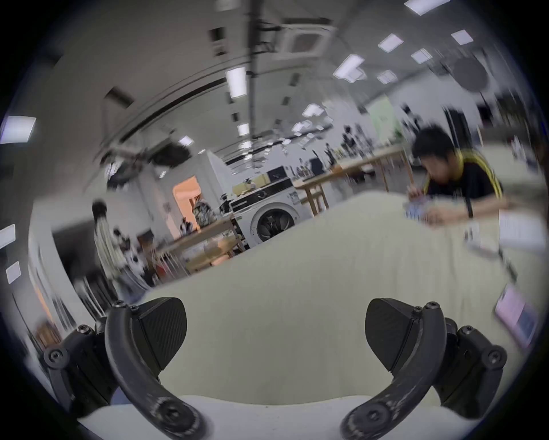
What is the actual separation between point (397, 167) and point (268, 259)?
4.930 meters

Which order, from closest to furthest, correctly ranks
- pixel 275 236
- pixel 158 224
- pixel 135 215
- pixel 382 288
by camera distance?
pixel 382 288 → pixel 275 236 → pixel 135 215 → pixel 158 224

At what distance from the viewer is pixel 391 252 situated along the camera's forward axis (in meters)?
0.390

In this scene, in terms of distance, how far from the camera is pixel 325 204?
104.63 inches

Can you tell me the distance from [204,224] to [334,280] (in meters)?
1.492

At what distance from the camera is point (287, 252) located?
27.87 inches

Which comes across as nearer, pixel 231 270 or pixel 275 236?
pixel 231 270

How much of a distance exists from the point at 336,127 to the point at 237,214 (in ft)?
21.278

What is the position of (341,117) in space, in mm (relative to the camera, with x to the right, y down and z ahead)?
(2677, -4092, 5302)

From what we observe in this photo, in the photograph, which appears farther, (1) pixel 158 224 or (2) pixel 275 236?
(1) pixel 158 224

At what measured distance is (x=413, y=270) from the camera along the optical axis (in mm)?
288

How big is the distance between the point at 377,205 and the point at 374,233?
29.8 cm

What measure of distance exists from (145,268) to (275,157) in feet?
25.028

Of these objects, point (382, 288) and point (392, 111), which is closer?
point (382, 288)

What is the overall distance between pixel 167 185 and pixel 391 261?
23.979 ft

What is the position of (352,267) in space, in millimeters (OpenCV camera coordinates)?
(227, 137, 423)

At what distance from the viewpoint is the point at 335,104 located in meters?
5.173

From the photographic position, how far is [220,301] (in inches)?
21.30

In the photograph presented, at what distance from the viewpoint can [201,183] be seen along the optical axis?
595.3cm

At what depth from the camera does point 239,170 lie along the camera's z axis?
834.7 cm

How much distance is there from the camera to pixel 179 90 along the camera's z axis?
3.008 metres

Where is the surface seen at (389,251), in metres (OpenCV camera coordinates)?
(0.339, 0.094, 0.398)

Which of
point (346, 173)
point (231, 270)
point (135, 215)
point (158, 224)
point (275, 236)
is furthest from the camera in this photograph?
point (158, 224)
